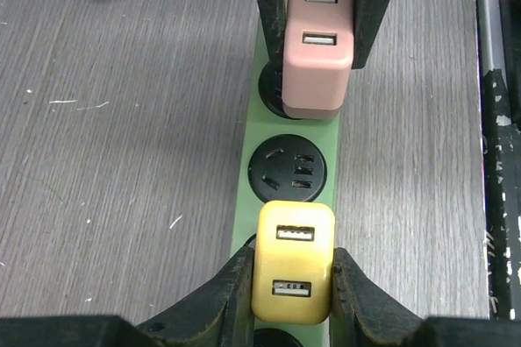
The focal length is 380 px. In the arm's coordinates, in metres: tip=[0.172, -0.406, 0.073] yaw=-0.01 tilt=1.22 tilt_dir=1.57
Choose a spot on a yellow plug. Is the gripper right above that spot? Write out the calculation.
Yellow plug: pixel (292, 258)
Going straight down, the gripper lands at: (289, 258)
Error right in the picture ≈ 0.002 m
Error up in the picture ≈ -0.006 m
Picture right, in the arm's axes = (cos(yaw), sin(yaw)) = (cos(-0.01), sin(-0.01)) = (1.000, -0.010)
Picture up, in the arm's axes = (-sin(yaw), cos(yaw)) = (0.010, 1.000)
Move = error right × picture right + error up × picture up = 0.002 × (1.000, -0.010) + (-0.006) × (0.010, 1.000) = (0.002, -0.006) m
New position = tip + move = (0.172, -0.406) + (0.002, -0.006) = (0.174, -0.412) m
Length of the move = √(0.002² + (-0.006)²) = 0.006 m
Lined up (within 0.02 m)? 0.006 < 0.02, so yes
